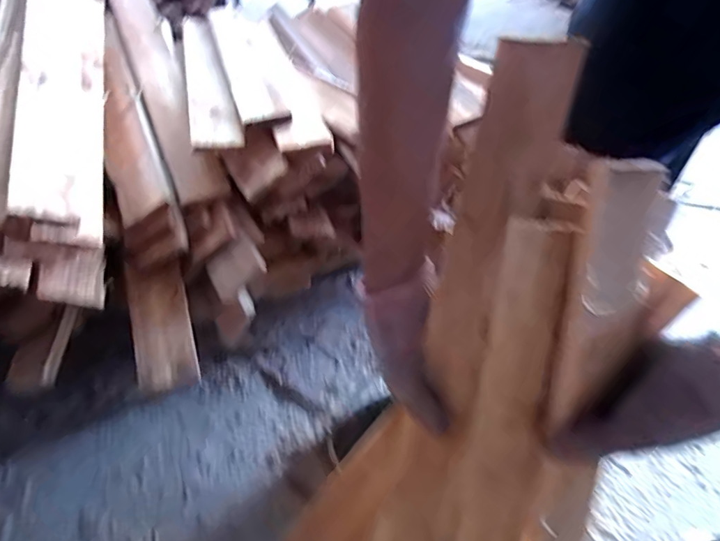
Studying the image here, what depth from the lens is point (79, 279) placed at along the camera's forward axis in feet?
1.552

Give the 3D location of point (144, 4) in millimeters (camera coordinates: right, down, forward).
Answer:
(-381, -468, 798)

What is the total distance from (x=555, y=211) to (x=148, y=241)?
450mm

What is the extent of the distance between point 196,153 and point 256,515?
17.84 inches

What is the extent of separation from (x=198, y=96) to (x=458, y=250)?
17.43 inches

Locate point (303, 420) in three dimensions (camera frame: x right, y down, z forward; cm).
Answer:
(-8.8, 22.4, 74.3)

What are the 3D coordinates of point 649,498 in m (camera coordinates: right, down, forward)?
(0.414, 0.324, 0.744)

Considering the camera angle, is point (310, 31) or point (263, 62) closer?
point (263, 62)

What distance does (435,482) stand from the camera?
0.446 meters

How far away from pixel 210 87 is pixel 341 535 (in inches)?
23.45

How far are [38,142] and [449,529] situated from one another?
54.5 cm

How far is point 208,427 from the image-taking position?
70.2cm

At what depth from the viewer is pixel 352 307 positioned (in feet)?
2.960

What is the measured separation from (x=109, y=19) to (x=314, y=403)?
70.2cm

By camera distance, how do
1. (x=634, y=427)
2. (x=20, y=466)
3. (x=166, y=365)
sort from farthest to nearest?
(x=20, y=466) > (x=166, y=365) > (x=634, y=427)

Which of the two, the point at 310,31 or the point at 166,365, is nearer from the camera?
the point at 166,365

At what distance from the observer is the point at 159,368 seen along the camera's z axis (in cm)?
51.8

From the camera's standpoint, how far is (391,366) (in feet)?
1.360

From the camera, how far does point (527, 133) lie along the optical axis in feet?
1.228

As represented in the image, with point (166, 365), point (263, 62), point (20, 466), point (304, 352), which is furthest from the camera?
point (304, 352)

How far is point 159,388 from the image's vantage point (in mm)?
518

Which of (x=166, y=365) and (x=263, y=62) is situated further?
(x=263, y=62)

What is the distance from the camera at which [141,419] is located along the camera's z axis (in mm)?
698
